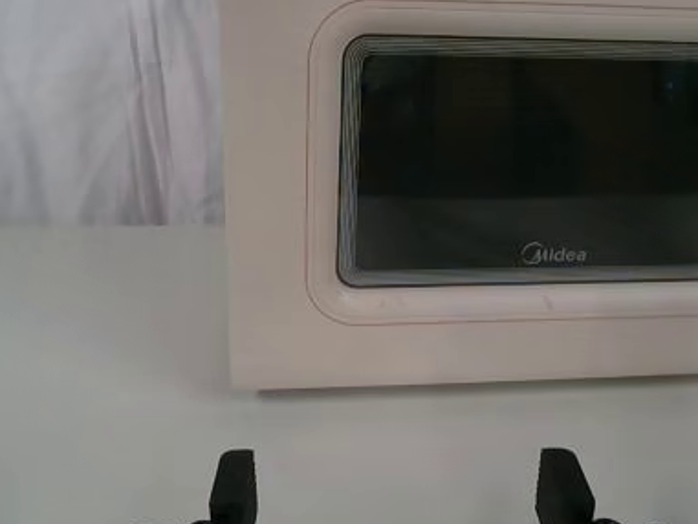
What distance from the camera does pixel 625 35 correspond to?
32.1cm

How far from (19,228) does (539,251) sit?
0.45m

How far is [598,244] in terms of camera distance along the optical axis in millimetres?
374

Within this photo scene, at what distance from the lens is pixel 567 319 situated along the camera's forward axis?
38.4cm

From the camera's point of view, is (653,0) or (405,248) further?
(405,248)

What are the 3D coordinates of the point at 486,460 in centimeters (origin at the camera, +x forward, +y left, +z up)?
(36.3, -6.8, -9.8)

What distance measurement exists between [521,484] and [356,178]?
16.5 centimetres

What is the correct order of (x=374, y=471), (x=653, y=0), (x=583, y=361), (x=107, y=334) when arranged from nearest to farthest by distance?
(x=653, y=0) → (x=374, y=471) → (x=583, y=361) → (x=107, y=334)

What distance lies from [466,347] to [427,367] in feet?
0.07

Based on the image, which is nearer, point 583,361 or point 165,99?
point 583,361

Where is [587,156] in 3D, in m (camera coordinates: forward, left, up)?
(0.352, -0.116, 0.052)

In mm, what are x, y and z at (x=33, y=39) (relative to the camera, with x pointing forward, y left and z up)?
(625, 276, 195)

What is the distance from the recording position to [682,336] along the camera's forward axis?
39.6 centimetres

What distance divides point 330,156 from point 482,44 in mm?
85

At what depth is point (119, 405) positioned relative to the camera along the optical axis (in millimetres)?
401

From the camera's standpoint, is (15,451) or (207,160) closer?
(15,451)

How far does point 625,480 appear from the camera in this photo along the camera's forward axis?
35.1 cm

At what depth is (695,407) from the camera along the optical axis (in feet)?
1.31

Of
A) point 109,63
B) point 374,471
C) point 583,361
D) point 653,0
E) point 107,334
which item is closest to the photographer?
point 653,0

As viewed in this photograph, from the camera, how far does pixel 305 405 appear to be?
1.312 feet

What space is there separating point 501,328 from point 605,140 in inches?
4.31

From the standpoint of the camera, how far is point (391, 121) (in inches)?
13.10

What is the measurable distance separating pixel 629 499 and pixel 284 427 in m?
0.17
